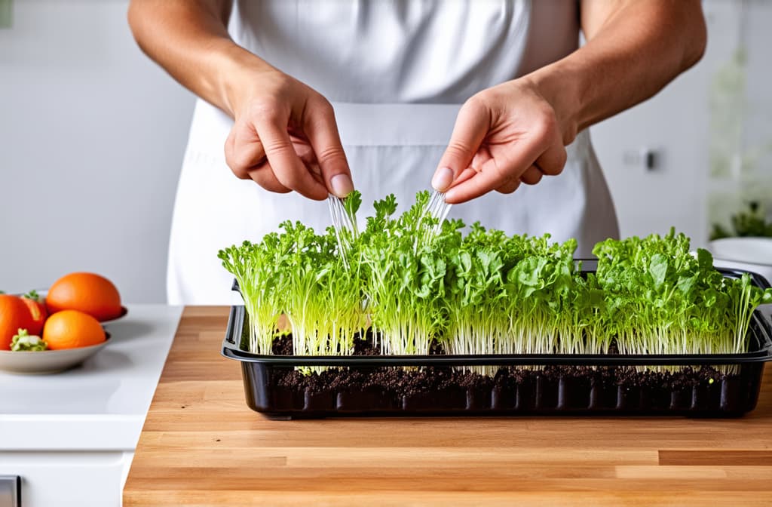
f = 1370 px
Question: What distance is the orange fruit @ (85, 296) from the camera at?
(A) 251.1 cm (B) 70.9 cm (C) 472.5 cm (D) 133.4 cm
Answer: (D) 133.4 cm

